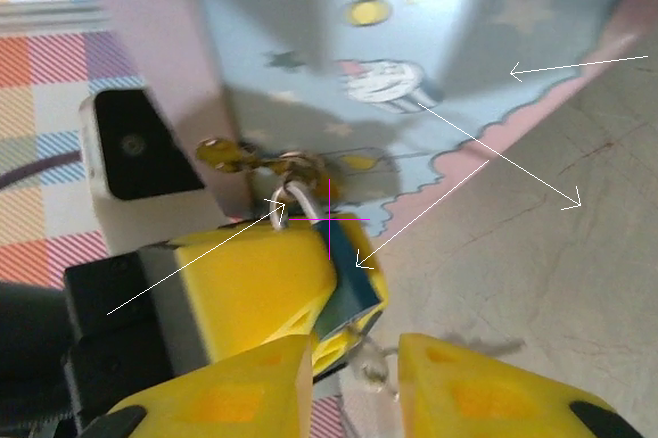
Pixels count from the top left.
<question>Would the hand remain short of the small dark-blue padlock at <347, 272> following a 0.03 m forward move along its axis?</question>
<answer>No</answer>
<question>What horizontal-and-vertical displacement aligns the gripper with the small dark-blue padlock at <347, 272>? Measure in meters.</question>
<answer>Left 0.001 m and up 0.009 m</answer>
